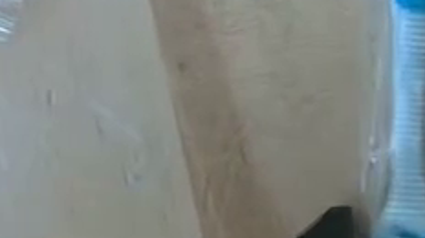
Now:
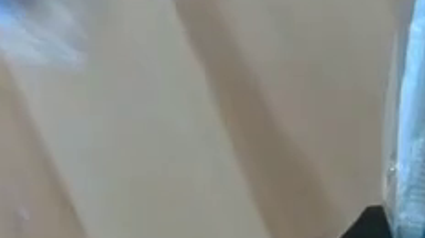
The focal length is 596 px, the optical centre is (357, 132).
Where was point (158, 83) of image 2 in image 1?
[107, 80]
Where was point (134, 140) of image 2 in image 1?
[61, 149]
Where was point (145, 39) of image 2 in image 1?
[100, 21]
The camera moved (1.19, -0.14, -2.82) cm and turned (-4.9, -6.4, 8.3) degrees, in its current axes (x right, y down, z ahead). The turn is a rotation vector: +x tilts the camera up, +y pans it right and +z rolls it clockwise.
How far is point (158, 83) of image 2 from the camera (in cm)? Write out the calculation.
In image 1: (107, 80)
Lens distortion: small
With the camera's turn undone = (107, 80) rotated by (4.9, 6.4, -8.3) degrees = (172, 62)
Shift in y = 62 - 83 = -21 px
Pixels from centre = 62 - 132 = -70 px
Depth = (focal length * move down - pixels from centre * move ahead) / shift = (596 * (-0.14) - (-70) * (-2.82)) / (-21) = (-83.44 - 197.4) / (-21) = -280.84 / (-21) = 13.4 cm
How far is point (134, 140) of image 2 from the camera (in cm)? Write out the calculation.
In image 1: (61, 149)
Lens distortion: small
With the camera's turn undone = (61, 149) rotated by (4.9, 6.4, -8.3) degrees = (142, 134)
Shift in x = 142 - 134 = 8 px, too small to triangulate
Depth by eye ≈ 13.9 cm
